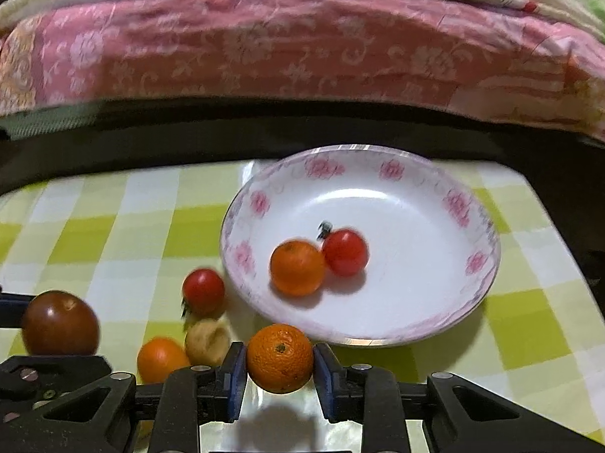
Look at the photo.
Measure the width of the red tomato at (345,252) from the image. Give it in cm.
2.9 cm
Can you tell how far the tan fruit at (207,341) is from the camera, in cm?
20.2 cm
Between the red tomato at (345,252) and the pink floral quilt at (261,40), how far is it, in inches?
7.9 in
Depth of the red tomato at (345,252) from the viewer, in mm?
227 mm
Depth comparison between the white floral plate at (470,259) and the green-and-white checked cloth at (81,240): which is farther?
the green-and-white checked cloth
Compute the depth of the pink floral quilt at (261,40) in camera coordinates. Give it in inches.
10.9 in
